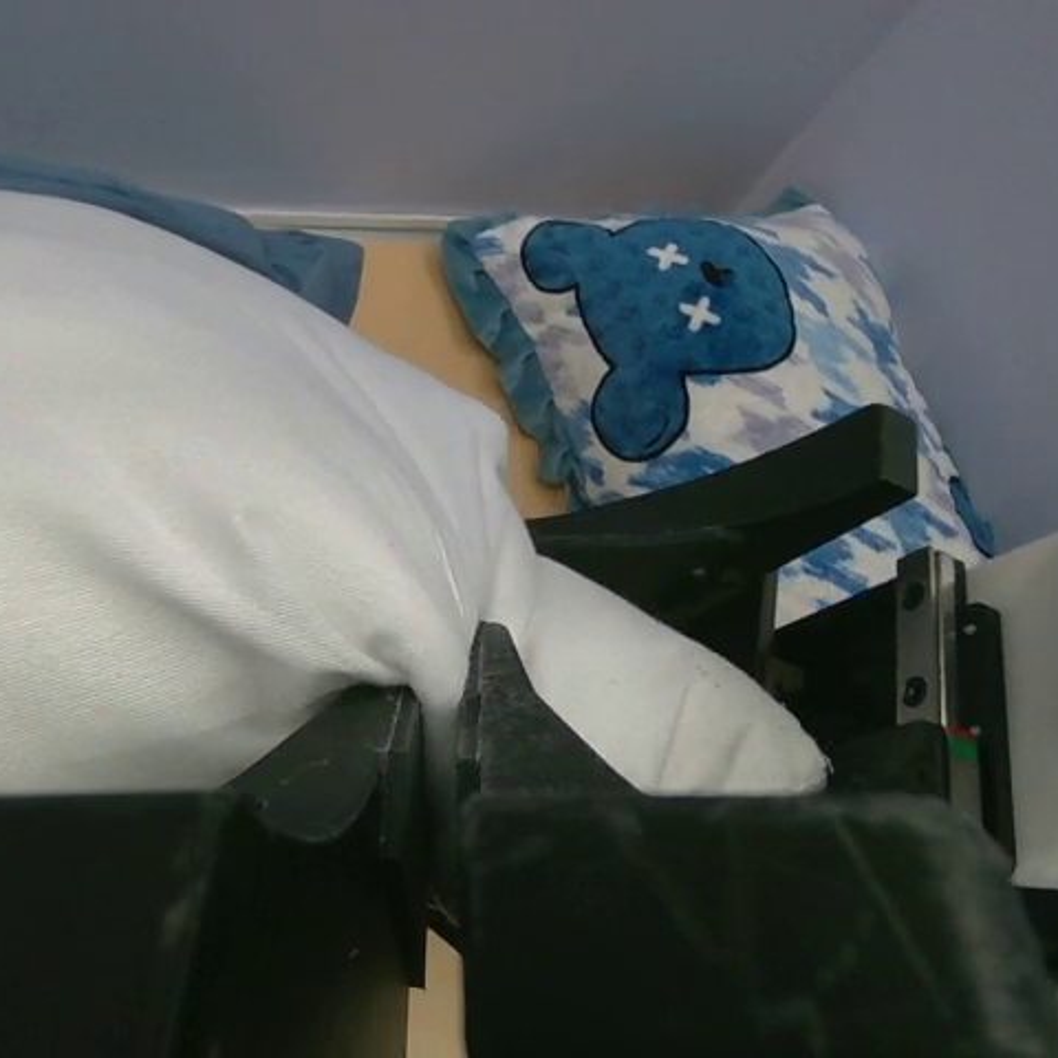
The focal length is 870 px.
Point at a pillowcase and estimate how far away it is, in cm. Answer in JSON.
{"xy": [666, 347], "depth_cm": 63.6}
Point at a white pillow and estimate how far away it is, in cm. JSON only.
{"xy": [113, 508], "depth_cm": 10.2}
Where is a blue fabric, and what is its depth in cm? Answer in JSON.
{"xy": [318, 265], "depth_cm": 66.4}
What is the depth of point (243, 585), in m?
0.104
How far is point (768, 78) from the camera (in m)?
0.759
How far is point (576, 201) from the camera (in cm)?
84.0
